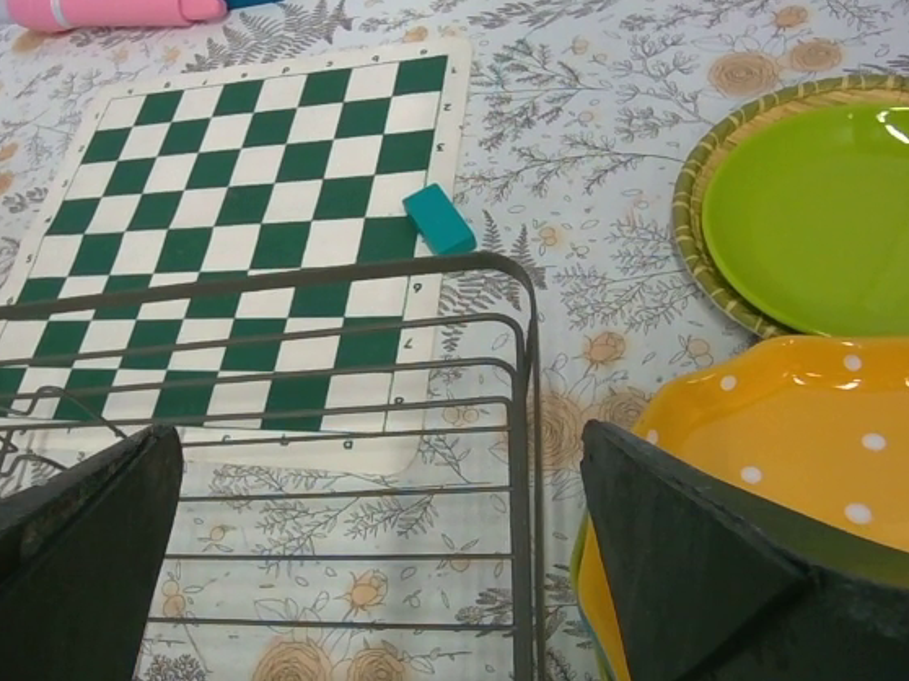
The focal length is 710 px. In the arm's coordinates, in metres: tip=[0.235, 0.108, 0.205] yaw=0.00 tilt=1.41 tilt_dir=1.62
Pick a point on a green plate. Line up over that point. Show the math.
Green plate: at (887, 210)
Going straight down, the gripper lands at: (507, 609)
Offset right in the picture ≈ 0.203 m
Offset up in the picture ≈ 0.174 m
Picture right, in the arm's axes = (cos(yaw), sin(yaw)) = (cos(0.00), sin(0.00)) = (1.000, 0.000)
Picture up, in the arm's axes = (-sin(yaw), cos(yaw)) = (0.000, 1.000)
Move = offset right * picture right + offset up * picture up = 0.203 * (1.000, 0.000) + 0.174 * (0.000, 1.000) = (0.203, 0.174) m
Target = tip + move = (0.235, 0.108) + (0.203, 0.174) = (0.438, 0.282) m
Distance to move = sqrt(0.203^2 + 0.174^2) = 0.267 m
Lined up already (within 0.02 m)? 0.267 >= 0.02, so no
